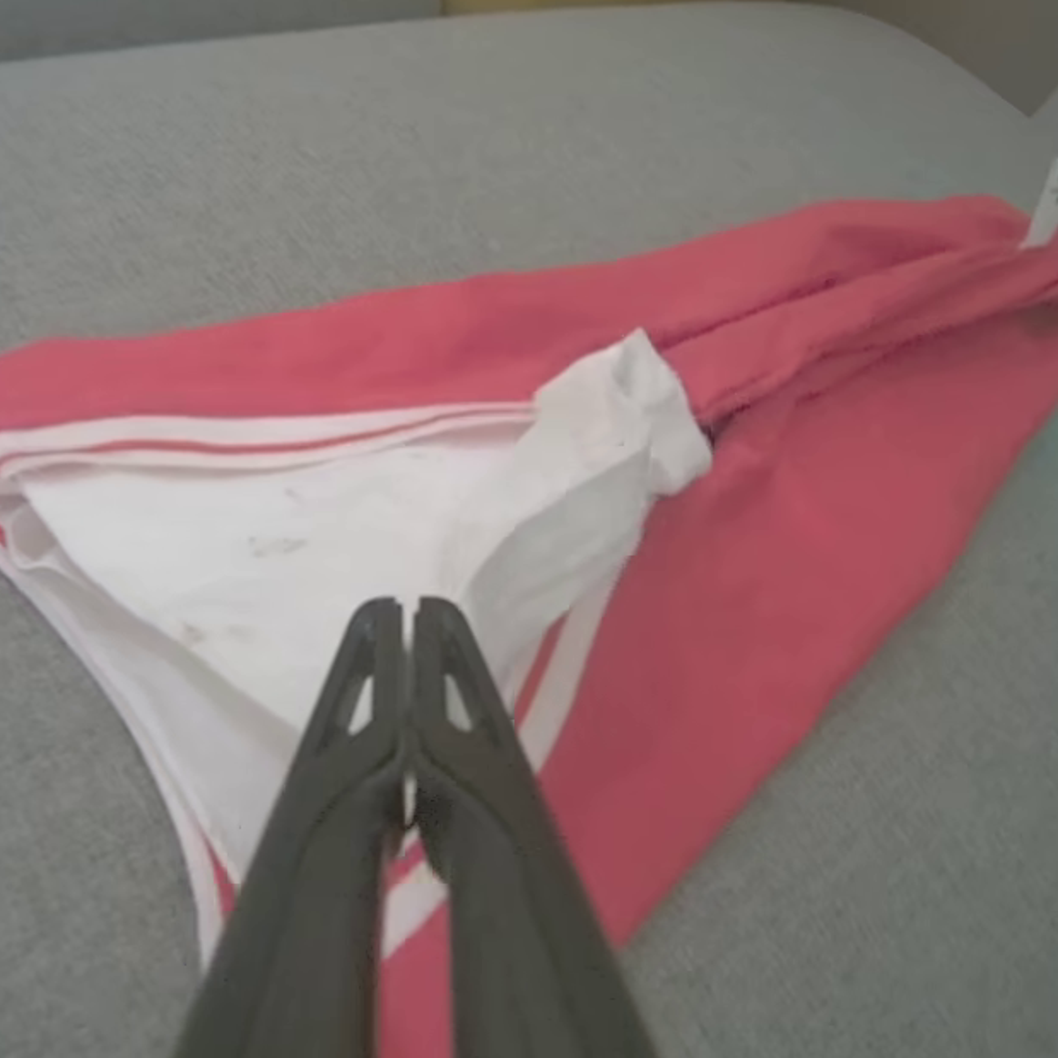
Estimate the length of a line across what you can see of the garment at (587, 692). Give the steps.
Actual size ≈ 17.2 cm
Endpoints: (514, 273), (629, 932)
Apparent size = √((629 − 514)² + (932 − 273)²) = 669 px
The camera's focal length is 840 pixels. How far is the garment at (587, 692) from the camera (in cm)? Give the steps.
Distance = focal length × actual size / apparent size = 840 × 17.2 / 669 = 21.6 cm
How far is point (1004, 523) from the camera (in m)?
0.285
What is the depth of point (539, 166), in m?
0.313
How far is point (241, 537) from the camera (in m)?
0.175
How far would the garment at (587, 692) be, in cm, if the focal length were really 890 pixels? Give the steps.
Distance = focal length × actual size / apparent size = 890 × 17.2 / 669 = 22.9 cm
